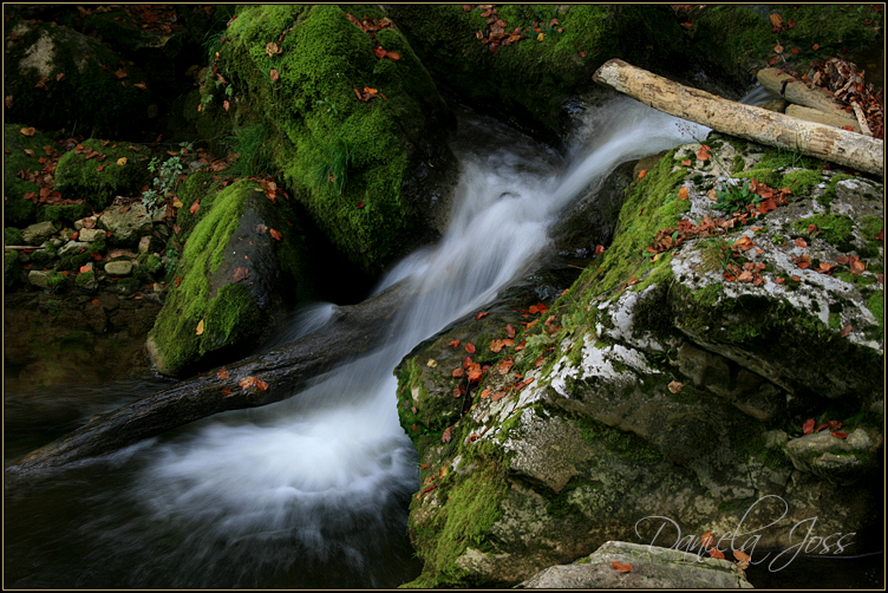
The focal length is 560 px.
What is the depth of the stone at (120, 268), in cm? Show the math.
Edge pixels: (104, 269), (132, 267)
Real span ≈ 38.7 cm
Apparent span = √((132 − 104)² + (269 − 267)²) = 28 px
Distance = focal length × real span / apparent span = 560 × 38.7 / 28 = 774.0 cm
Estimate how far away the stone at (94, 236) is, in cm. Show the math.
Edge pixels: (78, 235), (107, 237)
Real span ≈ 39.1 cm
Apparent span = √((107 − 78)² + (237 − 235)²) = 29 px
Distance = focal length × real span / apparent span = 560 × 39.1 / 29 = 755.0 cm
